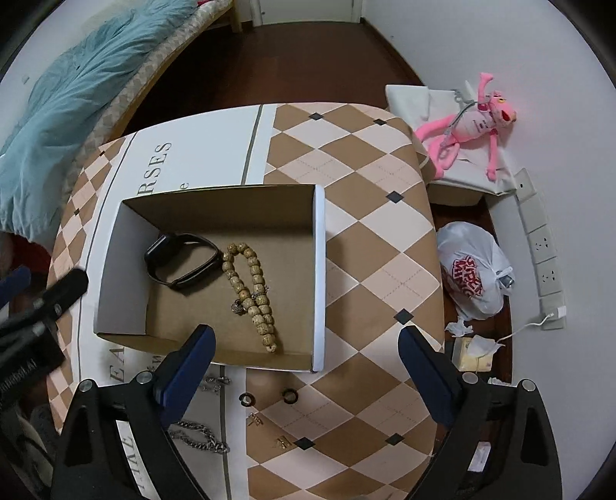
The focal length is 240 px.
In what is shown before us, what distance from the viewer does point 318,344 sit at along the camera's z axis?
0.412 ft

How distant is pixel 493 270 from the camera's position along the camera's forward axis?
1.540 feet

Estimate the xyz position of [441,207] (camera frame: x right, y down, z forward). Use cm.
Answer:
(44.3, -17.6, 67.4)

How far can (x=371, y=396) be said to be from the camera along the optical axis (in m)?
0.177

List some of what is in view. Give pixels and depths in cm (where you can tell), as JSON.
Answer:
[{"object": "black smartwatch", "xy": [181, 265], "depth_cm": 21.3}, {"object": "pink plush toy", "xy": [469, 126], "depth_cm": 48.3}, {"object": "wooden bead bracelet", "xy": [250, 292]}, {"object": "open cardboard box", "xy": [319, 270], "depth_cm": 13.7}, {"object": "white plastic bag", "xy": [473, 276], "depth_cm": 45.9}]

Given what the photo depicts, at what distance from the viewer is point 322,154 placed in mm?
245

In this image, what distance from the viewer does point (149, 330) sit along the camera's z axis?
19.5 centimetres

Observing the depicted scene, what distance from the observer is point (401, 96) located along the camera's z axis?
1.979ft

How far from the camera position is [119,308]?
0.159 m

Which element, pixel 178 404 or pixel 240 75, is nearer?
pixel 178 404

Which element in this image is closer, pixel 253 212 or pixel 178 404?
pixel 178 404

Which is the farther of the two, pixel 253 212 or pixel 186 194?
pixel 253 212

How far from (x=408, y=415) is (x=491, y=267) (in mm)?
505

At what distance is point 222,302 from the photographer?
203mm

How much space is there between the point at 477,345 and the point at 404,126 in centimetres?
56.6

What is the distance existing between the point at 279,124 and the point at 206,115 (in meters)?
0.119

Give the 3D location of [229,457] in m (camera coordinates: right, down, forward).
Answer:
(-0.073, 0.188, 0.161)

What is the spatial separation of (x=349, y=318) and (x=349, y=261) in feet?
0.167
